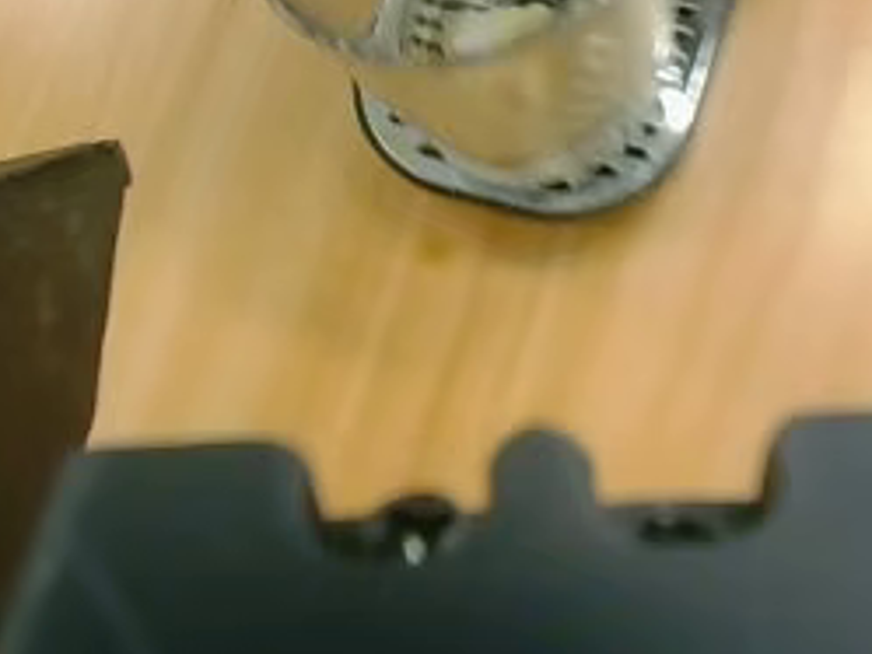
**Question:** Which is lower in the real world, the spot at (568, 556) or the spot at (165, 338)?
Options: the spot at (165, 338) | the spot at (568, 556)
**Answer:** the spot at (165, 338)

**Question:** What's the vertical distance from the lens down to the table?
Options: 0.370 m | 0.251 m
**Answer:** 0.251 m

